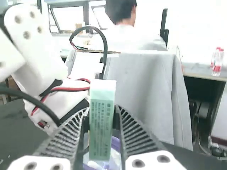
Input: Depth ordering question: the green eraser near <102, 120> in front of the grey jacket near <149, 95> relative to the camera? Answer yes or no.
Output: Yes.
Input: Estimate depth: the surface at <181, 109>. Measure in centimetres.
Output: 59.7 cm.
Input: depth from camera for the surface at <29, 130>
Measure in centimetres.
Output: 49.2 cm.
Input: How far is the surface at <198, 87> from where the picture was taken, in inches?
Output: 61.5 in.
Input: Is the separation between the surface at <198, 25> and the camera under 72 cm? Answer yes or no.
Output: No.
